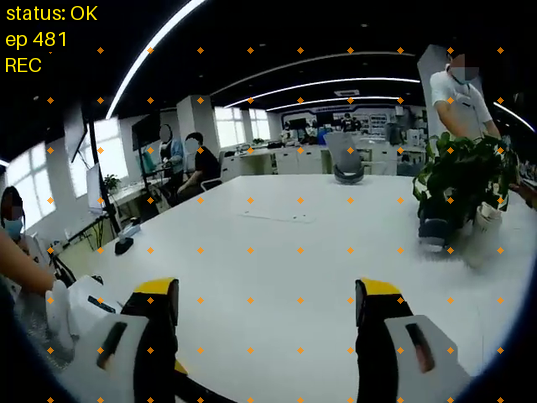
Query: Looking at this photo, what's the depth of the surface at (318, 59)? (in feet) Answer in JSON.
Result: {"answer_ft": 8.1}
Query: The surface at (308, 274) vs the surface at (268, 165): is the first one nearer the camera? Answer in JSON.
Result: {"answer": true}
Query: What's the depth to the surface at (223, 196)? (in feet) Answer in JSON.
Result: {"answer_ft": 3.1}
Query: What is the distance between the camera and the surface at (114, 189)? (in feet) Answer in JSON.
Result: {"answer_ft": 7.6}
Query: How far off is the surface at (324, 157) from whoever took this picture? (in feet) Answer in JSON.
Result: {"answer_ft": 8.1}
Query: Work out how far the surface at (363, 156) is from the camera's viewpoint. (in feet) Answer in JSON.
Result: {"answer_ft": 7.0}
